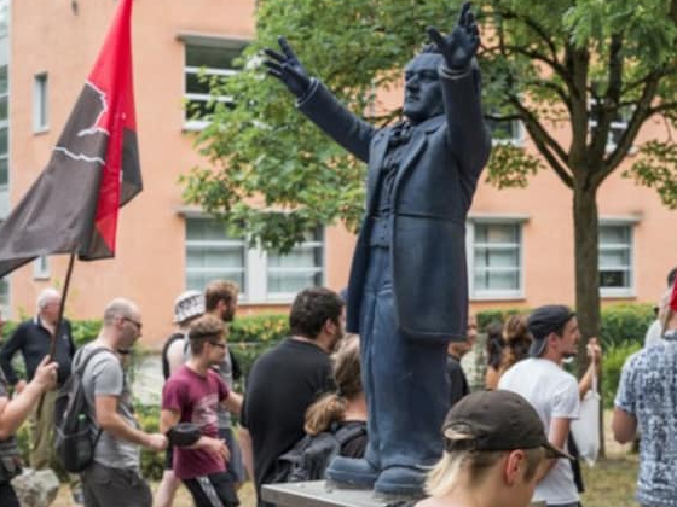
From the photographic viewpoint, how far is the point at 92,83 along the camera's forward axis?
7.37 metres

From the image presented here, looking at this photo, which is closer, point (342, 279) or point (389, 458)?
point (389, 458)

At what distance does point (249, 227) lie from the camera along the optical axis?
14.4m

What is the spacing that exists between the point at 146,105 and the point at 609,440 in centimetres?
1363

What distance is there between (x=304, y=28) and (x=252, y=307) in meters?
15.6

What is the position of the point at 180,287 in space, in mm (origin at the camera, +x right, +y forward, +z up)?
(-3178, 28342, -694)

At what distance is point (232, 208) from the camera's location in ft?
49.1

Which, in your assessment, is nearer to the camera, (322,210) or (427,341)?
(427,341)

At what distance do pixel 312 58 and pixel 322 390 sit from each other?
24.1ft

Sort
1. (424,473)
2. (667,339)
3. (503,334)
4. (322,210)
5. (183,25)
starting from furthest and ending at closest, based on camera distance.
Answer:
1. (183,25)
2. (322,210)
3. (503,334)
4. (667,339)
5. (424,473)

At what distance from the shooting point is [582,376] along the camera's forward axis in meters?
14.9

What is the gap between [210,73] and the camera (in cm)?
1699

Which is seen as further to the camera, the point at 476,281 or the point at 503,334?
the point at 476,281

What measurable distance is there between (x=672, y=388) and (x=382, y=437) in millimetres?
1947

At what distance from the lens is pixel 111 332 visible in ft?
26.6

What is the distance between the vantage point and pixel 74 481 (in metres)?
13.2

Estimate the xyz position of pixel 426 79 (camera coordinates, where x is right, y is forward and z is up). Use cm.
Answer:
(30, 485, 60)

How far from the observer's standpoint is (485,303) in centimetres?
3286

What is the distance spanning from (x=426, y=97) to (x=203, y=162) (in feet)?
76.0

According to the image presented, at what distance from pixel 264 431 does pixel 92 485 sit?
156 cm

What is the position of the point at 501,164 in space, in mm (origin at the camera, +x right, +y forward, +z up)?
(1997, 17350, 1091)

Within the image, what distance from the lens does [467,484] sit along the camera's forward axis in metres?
3.23

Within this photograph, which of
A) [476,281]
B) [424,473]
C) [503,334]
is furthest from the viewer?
[476,281]
